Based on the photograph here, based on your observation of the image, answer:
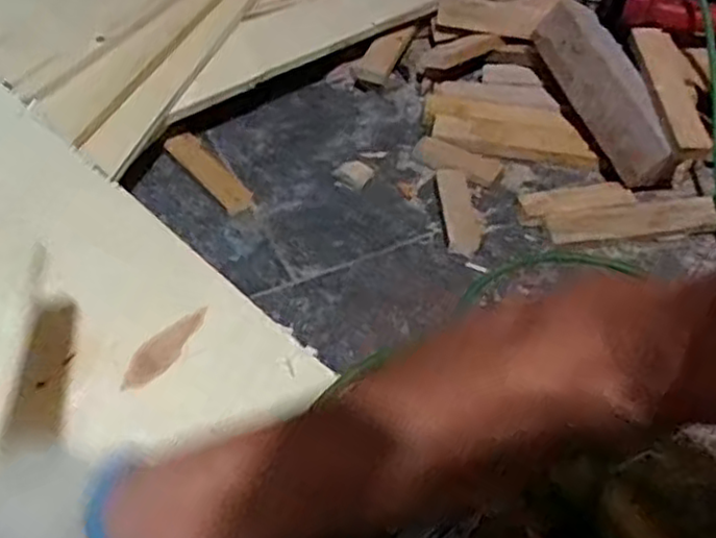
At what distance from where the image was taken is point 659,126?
801mm

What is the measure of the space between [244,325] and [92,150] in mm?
234

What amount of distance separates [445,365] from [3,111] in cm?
54.6

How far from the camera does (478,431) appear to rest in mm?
335

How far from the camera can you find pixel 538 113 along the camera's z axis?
3.047 feet

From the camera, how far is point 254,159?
86.1 centimetres

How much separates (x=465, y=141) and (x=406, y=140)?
70mm

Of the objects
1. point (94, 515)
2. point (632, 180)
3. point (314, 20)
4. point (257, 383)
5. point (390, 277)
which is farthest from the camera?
point (314, 20)

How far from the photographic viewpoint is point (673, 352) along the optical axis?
0.32m

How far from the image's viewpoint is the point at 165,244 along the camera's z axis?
0.66 m

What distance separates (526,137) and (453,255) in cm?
22.6

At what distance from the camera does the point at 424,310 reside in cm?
73.2

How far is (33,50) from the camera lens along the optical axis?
765 mm

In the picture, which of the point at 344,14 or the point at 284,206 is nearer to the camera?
the point at 284,206

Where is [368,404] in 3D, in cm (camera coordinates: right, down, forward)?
(0.5, 6.4, 34.7)

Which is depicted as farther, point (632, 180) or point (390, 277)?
point (632, 180)

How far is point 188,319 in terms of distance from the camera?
62.8cm

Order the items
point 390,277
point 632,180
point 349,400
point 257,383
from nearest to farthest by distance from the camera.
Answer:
point 349,400
point 257,383
point 390,277
point 632,180

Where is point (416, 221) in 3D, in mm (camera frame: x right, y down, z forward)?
(64, -52, 804)

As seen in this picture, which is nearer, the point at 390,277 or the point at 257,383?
the point at 257,383

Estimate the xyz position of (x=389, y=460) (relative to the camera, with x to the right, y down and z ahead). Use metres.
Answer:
(0.015, 0.089, 0.344)

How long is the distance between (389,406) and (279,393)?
0.28 m

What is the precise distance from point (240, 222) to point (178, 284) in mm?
163
